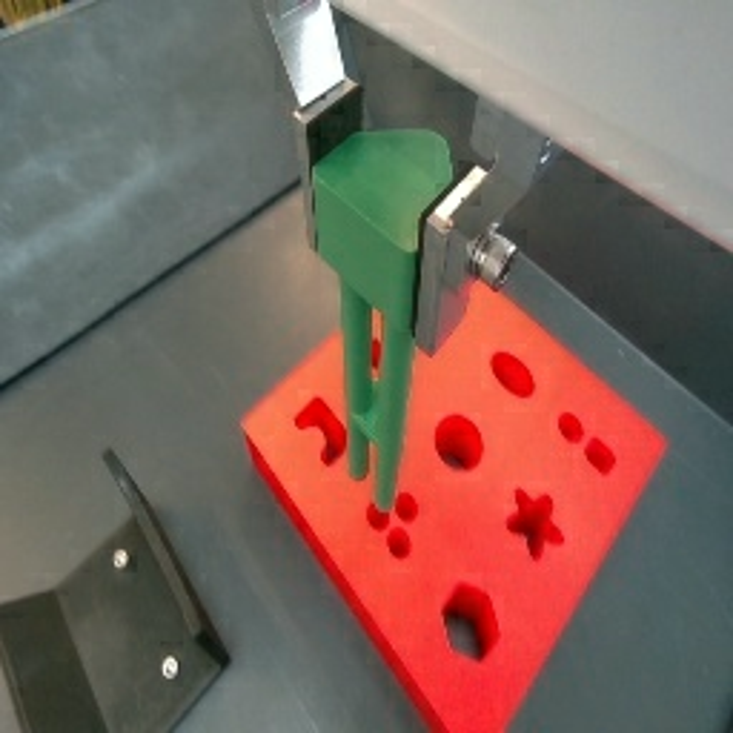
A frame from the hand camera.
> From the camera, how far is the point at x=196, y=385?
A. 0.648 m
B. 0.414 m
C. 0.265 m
B
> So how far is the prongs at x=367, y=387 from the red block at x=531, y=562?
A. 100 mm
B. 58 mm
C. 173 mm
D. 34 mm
C
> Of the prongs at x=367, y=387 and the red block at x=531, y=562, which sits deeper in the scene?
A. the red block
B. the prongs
A
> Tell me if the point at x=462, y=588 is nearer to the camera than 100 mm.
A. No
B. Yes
A
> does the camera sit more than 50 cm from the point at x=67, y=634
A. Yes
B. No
B
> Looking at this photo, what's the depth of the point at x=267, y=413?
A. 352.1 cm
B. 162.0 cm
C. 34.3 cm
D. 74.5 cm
C
